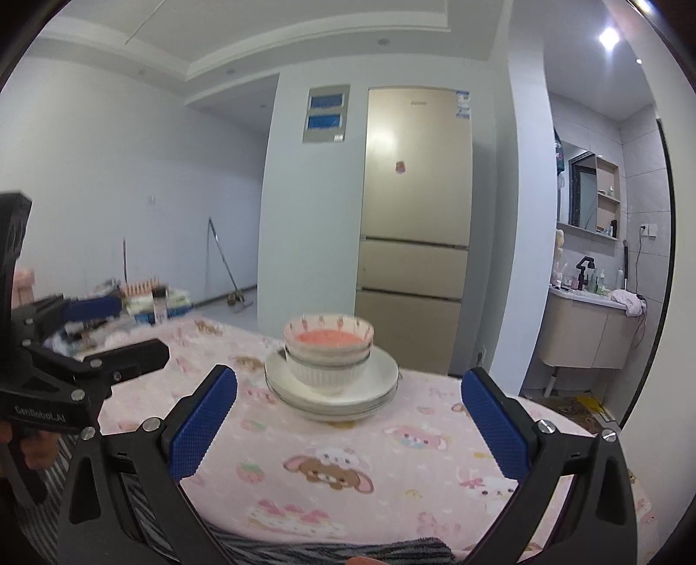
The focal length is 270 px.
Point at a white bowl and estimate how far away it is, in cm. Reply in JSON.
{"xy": [327, 379], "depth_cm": 31.8}
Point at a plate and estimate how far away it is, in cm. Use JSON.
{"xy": [380, 375], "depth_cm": 40.8}
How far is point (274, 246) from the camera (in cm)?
197.2
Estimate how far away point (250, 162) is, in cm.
323.3
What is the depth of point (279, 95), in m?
1.717
